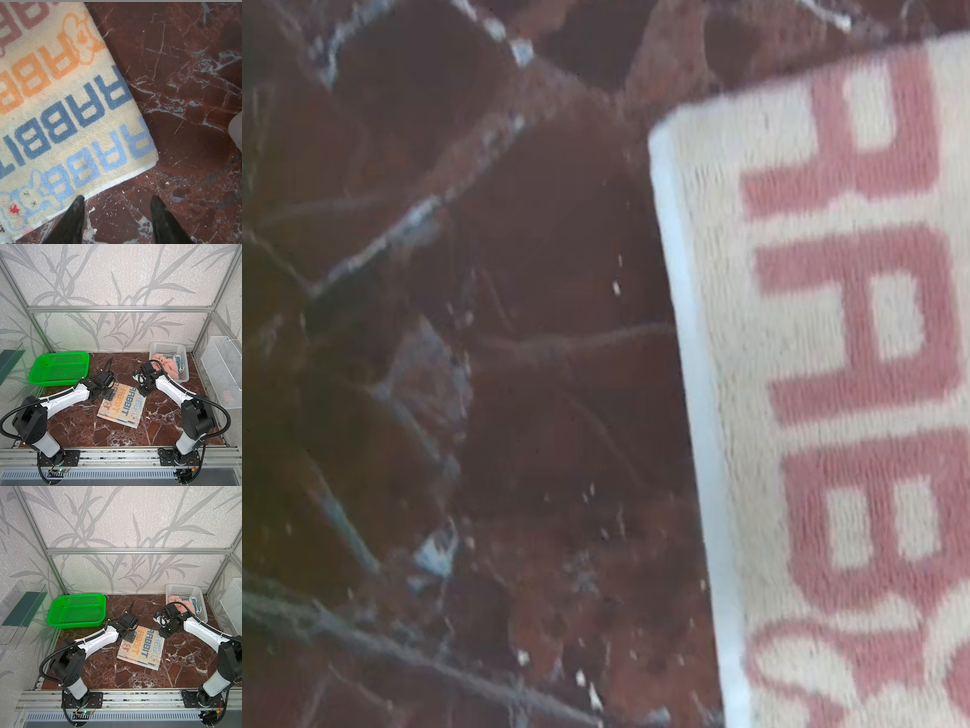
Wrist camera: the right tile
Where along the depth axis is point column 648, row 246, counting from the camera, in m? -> Approx. 0.197 m.
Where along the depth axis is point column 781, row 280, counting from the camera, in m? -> Approx. 0.177 m.
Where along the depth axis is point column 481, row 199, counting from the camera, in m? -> Approx. 0.212 m.
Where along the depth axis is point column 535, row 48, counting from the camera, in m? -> Approx. 0.210 m.
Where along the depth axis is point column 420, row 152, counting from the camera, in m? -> Approx. 0.219 m.
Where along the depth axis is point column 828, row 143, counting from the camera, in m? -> Approx. 0.172 m.
